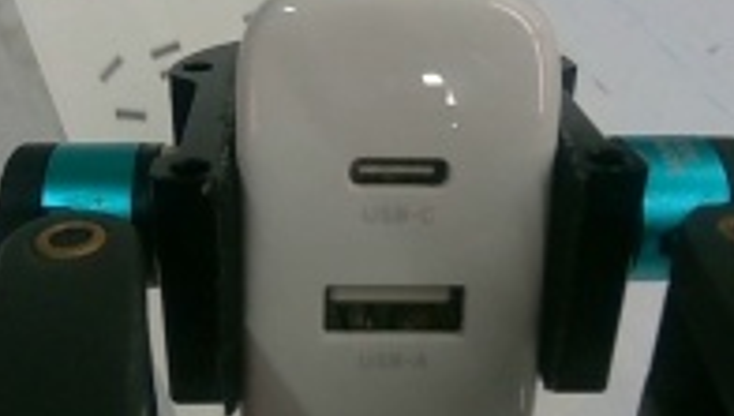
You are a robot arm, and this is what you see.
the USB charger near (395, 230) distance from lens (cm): 9.3
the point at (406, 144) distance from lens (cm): 9.1
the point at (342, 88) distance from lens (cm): 9.0
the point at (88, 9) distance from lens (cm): 20.1
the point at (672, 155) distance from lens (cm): 9.7
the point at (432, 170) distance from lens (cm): 9.2
